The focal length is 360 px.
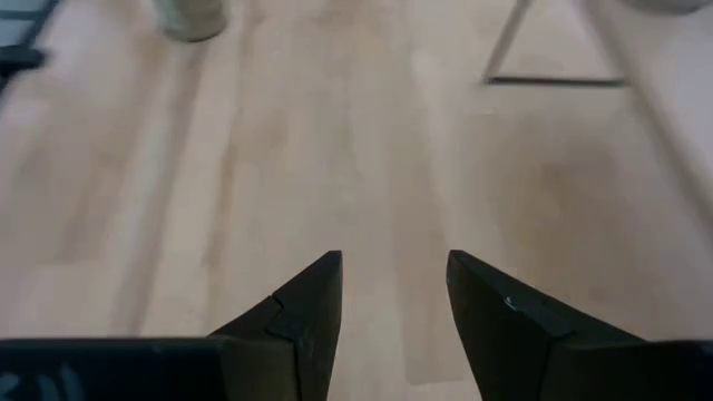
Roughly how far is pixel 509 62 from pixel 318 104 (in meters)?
0.239

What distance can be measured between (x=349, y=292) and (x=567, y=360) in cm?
23.7

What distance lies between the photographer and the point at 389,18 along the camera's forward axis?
0.464 metres

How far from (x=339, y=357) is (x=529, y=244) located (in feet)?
0.610

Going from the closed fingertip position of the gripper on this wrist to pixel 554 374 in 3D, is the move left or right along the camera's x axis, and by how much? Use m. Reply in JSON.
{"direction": "right", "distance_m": 0.021}

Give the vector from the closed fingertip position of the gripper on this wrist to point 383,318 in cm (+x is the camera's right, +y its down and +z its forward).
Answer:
(1.0, 6.8, 16.6)

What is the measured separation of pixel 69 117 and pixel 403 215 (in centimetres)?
33.7

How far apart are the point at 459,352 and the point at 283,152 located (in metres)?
0.230

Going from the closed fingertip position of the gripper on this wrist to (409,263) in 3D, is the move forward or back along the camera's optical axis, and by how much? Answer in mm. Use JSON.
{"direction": "forward", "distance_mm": 189}

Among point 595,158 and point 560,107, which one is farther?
point 560,107

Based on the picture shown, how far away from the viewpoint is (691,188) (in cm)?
17.6

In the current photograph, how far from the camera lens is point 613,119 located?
1.300 ft

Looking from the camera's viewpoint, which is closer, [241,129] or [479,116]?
[241,129]

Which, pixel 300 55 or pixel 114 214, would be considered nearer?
pixel 114 214

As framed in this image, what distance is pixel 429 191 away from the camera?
335 millimetres

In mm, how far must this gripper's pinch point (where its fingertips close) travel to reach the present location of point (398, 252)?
196

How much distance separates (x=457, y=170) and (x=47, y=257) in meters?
0.353

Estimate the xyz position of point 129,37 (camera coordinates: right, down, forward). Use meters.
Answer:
(-0.263, -0.192, 0.417)

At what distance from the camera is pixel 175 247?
0.960 feet

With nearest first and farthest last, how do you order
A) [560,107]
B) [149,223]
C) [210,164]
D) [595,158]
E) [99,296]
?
[99,296], [149,223], [210,164], [595,158], [560,107]

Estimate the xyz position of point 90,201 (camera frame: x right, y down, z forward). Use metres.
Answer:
(-0.228, -0.002, 0.309)

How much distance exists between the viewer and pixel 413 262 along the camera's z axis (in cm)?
29.9

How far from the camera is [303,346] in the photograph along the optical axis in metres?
0.062

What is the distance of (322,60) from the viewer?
416 mm

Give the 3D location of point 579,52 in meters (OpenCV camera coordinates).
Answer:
(0.280, -0.189, 0.452)

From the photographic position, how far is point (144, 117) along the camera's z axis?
0.358 m

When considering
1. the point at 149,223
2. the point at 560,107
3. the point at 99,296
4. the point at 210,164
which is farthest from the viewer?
the point at 560,107
